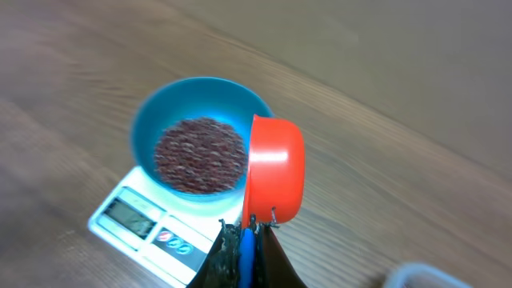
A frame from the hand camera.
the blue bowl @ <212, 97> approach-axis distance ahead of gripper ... 28.7 cm
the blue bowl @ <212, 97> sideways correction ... left by 6.1 cm
